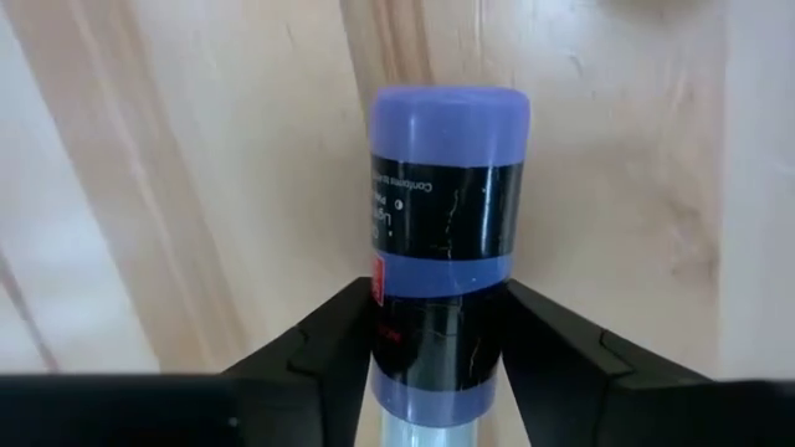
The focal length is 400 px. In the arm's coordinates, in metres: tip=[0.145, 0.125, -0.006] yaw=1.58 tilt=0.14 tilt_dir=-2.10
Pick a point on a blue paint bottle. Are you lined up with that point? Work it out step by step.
Blue paint bottle: at (449, 212)
Spot straight below the gripper: (436, 293)
Offset right in the image: about 0.002 m
Offset up in the image: about 0.029 m
Image right, in the arm's axes = (cos(yaw), sin(yaw)) = (cos(1.58), sin(1.58)) = (-0.009, 1.000)
Image up, in the arm's axes = (-sin(yaw), cos(yaw)) = (-1.000, -0.009)
Move = offset right * image right + offset up * image up = 0.002 * (-0.009, 1.000) + 0.029 * (-1.000, -0.009) = (-0.029, 0.002) m
Target = tip + move = (0.145, 0.125) + (-0.029, 0.002) = (0.116, 0.127) m
Length of the move = sqrt((-0.029)^2 + 0.002^2) = 0.029 m
Lined up (within 0.02 m)? 0.029 >= 0.02, so no
